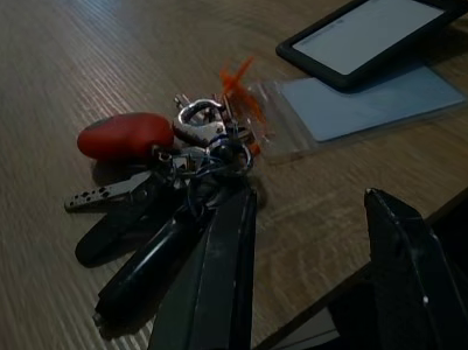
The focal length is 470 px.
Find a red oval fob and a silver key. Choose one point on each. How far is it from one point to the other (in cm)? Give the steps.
Red oval fob: pixel (124, 137), depth ≈ 20.8 cm
Silver key: pixel (107, 193), depth ≈ 20.2 cm
Difference across the image ≈ 2.5 cm
Depth difference = 20.8 − 20.2 = 0.6 cm
Straight-line distance = √(difference across the image² + depth difference²) = √(2.5² + 0.6²) = 2.6 cm
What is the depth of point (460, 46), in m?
0.30
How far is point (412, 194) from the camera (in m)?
0.20
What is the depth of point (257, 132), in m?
0.24
